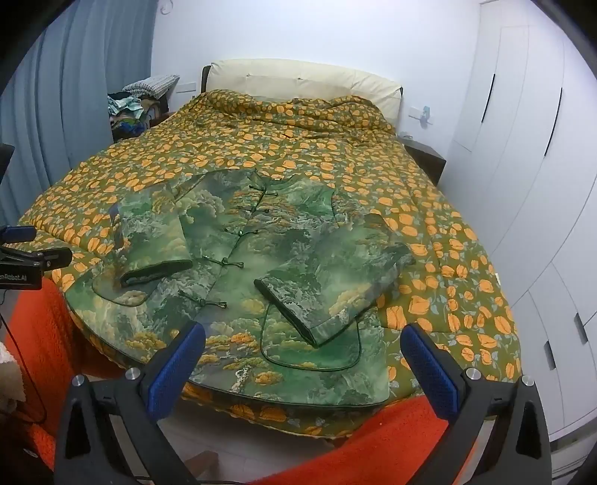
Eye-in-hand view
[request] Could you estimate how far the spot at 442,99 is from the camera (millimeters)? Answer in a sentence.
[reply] Relative to the camera, the spot at 442,99 sits at a depth of 1518 millimeters.
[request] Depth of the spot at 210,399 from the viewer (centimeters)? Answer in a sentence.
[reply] Relative to the camera, the spot at 210,399 sits at a depth of 27.1 centimeters.
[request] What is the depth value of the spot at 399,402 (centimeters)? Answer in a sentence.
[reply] Measured from the camera, the spot at 399,402 is 28.1 centimeters away.
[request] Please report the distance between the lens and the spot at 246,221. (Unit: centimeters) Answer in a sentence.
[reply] The spot at 246,221 has a depth from the camera of 53.2 centimeters.
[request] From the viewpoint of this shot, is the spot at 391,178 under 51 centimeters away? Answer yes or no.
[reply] No.
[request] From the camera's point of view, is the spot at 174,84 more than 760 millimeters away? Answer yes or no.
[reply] Yes.
